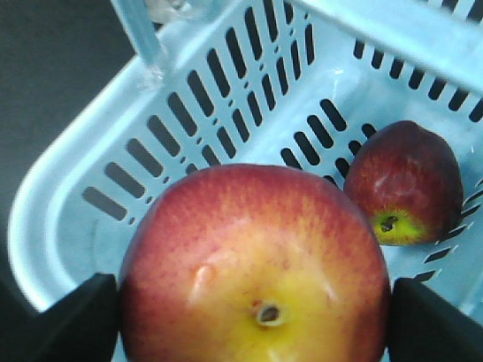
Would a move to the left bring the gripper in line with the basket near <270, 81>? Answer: No
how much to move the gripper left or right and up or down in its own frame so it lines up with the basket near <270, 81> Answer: 0.4 in right, 1.4 in up
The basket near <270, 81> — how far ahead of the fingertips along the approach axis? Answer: 8.8 in
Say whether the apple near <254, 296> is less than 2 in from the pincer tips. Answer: Yes
